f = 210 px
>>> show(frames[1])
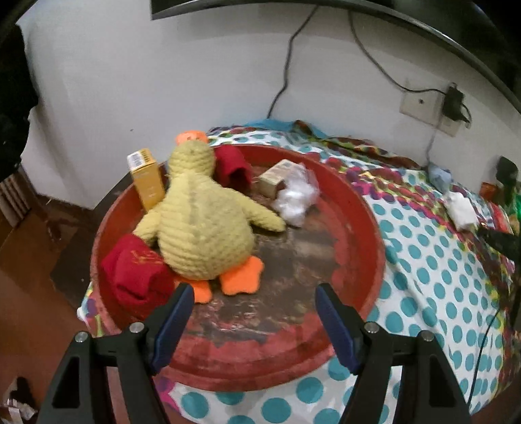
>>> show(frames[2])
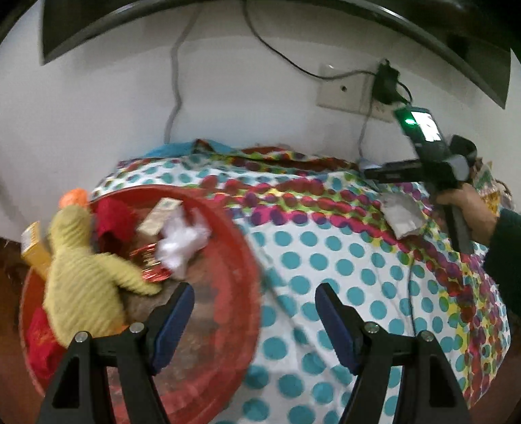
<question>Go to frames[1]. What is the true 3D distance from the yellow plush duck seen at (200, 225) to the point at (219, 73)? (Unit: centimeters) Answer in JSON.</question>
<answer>{"estimate_cm": 41.1}</answer>
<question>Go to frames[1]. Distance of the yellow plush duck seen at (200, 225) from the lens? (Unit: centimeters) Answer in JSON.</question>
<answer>{"estimate_cm": 16.1}</answer>
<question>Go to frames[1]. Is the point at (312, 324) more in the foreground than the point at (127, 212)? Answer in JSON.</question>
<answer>{"estimate": true}</answer>
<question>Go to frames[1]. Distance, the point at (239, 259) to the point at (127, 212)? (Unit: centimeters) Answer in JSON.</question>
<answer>{"estimate_cm": 18.5}</answer>
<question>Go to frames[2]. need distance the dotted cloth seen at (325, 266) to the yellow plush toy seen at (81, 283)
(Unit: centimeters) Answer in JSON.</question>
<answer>{"estimate_cm": 26.7}</answer>
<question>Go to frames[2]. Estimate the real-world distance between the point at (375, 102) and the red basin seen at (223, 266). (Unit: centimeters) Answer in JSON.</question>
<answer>{"estimate_cm": 39.4}</answer>
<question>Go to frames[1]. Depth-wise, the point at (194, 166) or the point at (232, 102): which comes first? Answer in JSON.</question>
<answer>{"estimate": "point at (194, 166)"}</answer>
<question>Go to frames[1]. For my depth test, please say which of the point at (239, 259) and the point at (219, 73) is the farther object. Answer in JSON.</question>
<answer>{"estimate": "point at (219, 73)"}</answer>
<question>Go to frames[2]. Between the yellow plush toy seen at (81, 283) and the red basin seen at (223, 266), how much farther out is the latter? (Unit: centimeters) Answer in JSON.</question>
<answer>{"estimate_cm": 10.2}</answer>
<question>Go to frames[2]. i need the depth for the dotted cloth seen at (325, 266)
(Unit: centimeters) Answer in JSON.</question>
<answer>{"estimate_cm": 23.9}</answer>
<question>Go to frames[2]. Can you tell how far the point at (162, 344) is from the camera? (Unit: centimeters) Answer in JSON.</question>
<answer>{"estimate_cm": 6.2}</answer>
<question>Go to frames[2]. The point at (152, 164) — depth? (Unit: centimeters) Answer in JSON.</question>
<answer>{"estimate_cm": 33.8}</answer>
